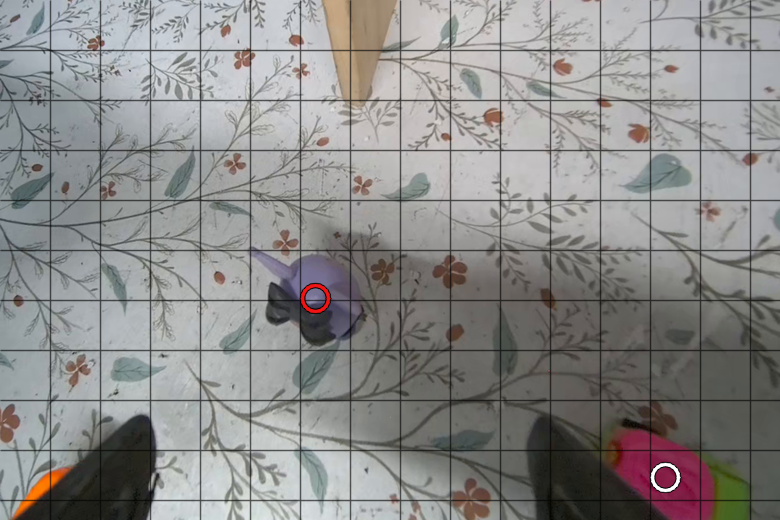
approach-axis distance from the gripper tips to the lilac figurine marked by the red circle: 0.065 m
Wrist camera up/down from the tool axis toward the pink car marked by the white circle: down
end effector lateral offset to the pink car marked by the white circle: right 0.118 m
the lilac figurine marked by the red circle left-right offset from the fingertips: left 0.009 m
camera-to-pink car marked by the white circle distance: 0.139 m
